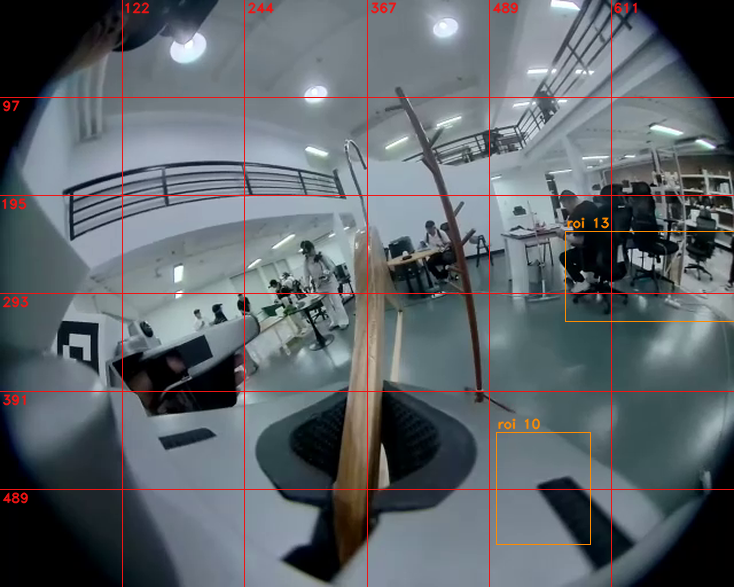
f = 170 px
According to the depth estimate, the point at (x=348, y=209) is 5.25m from the camera.
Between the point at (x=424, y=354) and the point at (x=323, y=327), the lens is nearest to the point at (x=424, y=354).
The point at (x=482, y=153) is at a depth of 4.61m.
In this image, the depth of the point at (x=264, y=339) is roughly 4.17m.
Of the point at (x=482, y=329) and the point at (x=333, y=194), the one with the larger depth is the point at (x=333, y=194).
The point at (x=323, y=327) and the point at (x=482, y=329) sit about 2.97m from each other.
